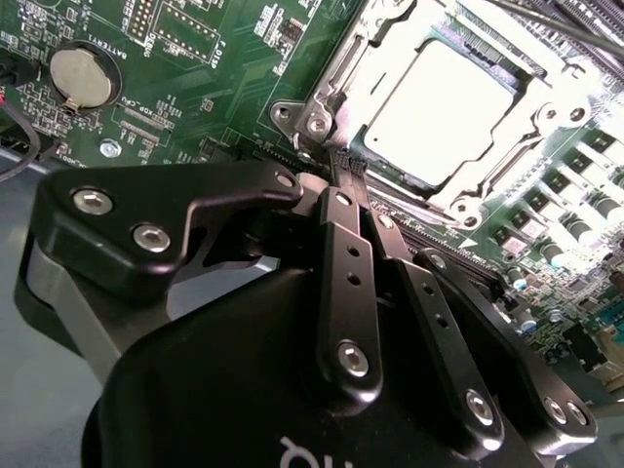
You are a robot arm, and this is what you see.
further back: the cpu cover at (336, 79) or the spot at pixel (214, 160) - the spot at pixel (214, 160)
greater camera distance (the spot at pixel (503, 28), the spot at pixel (529, 290)) - the spot at pixel (529, 290)
estimated depth of the spot at pixel (517, 235) - 6.7 inches
camera-nearest of the spot at pixel (113, 102) and the spot at pixel (170, 175) - the spot at pixel (170, 175)
d(the spot at pixel (87, 221), the cpu cover at (336, 79)) - 3.6 inches
